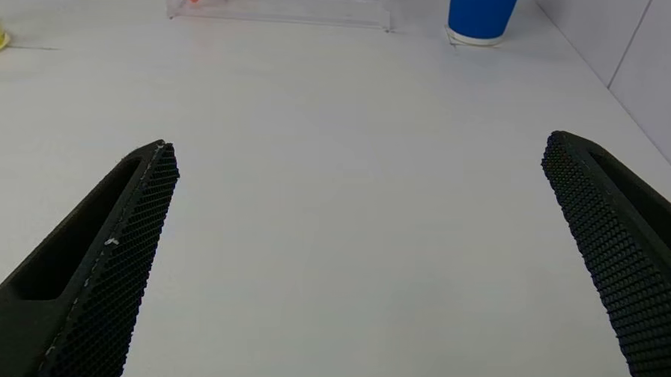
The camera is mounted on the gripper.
please estimate depth for the spot at <339, 136>
Roughly is fine.
approx. 36 centimeters
What's nearer the camera in this picture, the spot at <109, 84> or the spot at <257, 40>?
the spot at <109, 84>
How far apart, point to point, are the spot at <601, 46> and the spot at <216, 319>? Roughly is fine.
approx. 43 centimeters
Of the spot at <629, 26> and the spot at <369, 174>, which sits deeper in the scene?
the spot at <629, 26>
Distance of the spot at <216, 319> from the lens? Roughly is fine.
approx. 24 centimeters
From where this photo was taken, how far away is the spot at <601, 46>? Roughly is fine.
approx. 47 centimeters
How long would a straight line from the spot at <257, 40> to the spot at <369, 174> be? Roughly is fine.
approx. 22 centimeters
